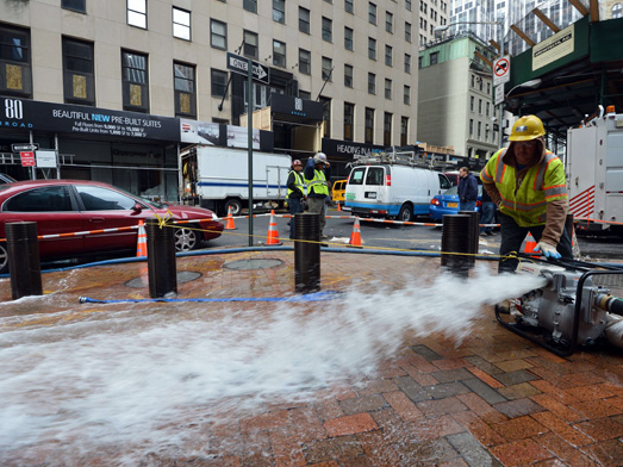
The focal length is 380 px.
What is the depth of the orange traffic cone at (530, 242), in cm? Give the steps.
Edges: (529, 232), (529, 253)
True size ≈ 24.2 cm
Apparent size = 253 - 232 = 21 px
Distance = focal length · true size / apparent size = 380 · 24.2 / 21 = 437.9 cm
